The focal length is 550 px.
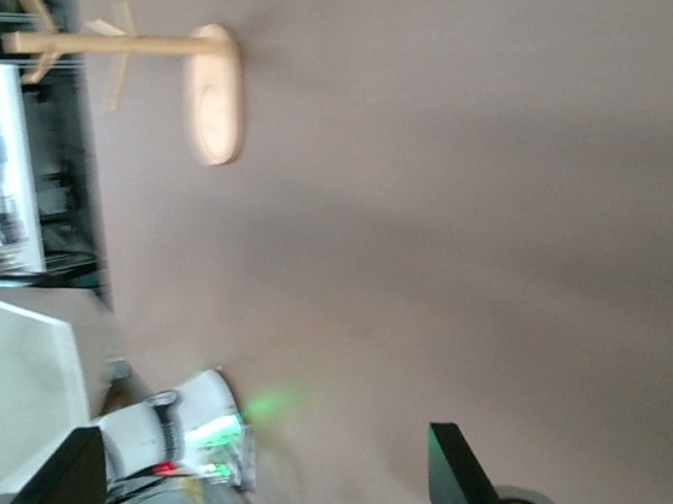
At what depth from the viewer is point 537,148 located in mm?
477

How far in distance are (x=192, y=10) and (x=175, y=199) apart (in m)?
0.358

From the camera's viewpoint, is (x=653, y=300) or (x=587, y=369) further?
(x=587, y=369)

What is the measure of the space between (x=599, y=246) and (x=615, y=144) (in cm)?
8.2

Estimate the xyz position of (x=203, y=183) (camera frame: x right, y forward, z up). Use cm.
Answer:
(-23.6, 95.9, 12.1)

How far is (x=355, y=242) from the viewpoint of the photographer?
26.75 inches

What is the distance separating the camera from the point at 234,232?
906 millimetres

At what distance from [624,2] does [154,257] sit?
40.66 inches

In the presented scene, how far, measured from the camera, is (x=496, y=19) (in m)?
0.479

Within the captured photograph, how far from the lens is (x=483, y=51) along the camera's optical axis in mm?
495

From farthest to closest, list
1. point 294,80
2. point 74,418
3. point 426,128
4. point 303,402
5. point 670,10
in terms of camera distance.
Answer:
1. point 303,402
2. point 294,80
3. point 426,128
4. point 670,10
5. point 74,418

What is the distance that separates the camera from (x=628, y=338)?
1.481 ft

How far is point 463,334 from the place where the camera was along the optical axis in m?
0.579

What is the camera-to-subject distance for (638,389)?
0.454 m

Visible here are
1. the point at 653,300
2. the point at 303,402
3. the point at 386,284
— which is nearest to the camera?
the point at 653,300

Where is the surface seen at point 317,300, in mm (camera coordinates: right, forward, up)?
(-28, 764, -66)

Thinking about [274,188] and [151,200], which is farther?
[151,200]

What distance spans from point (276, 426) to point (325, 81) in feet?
1.874

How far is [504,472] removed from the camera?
1.883ft

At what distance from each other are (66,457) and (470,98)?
47.2cm

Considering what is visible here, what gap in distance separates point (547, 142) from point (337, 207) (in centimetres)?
28.7

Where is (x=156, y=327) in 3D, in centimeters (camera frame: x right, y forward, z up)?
(-42.3, 127.4, -17.7)

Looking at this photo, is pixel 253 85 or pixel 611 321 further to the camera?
pixel 253 85
